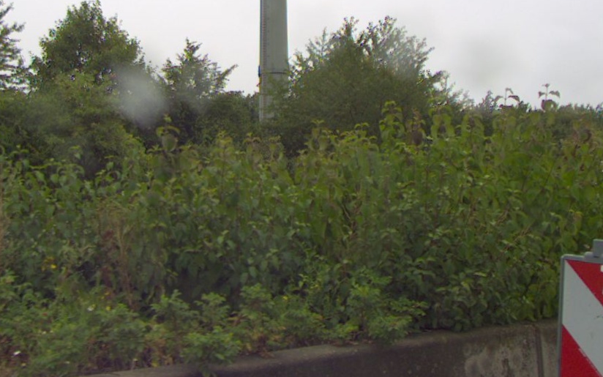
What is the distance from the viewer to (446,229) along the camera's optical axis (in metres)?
3.71

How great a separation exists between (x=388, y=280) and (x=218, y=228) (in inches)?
34.0

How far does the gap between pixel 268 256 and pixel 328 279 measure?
1.59 ft

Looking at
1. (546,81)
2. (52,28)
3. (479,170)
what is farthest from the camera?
(52,28)

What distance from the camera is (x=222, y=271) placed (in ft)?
11.1

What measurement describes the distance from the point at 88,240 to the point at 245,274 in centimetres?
97

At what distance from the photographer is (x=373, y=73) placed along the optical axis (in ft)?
107

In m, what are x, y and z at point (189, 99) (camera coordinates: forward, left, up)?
(35.06, 5.51, 4.22)

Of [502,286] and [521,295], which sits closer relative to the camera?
[502,286]

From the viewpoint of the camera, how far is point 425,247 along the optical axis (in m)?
3.54

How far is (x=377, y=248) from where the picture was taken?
12.4 feet

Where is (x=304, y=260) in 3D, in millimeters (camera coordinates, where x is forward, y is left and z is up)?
(3880, -6, -363)

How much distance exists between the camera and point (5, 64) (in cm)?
3222

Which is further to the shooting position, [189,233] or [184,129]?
[184,129]

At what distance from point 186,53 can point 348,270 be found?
33874 mm

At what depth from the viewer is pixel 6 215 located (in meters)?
3.97

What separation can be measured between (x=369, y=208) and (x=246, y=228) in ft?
2.59

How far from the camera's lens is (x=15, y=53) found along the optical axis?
29.0 m

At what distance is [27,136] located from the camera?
2369 centimetres

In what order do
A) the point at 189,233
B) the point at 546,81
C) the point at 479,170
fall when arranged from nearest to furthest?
the point at 189,233 < the point at 546,81 < the point at 479,170

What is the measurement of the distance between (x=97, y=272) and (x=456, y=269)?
184 centimetres

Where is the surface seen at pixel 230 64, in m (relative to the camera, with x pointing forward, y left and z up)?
(37.46, 3.73, 6.24)
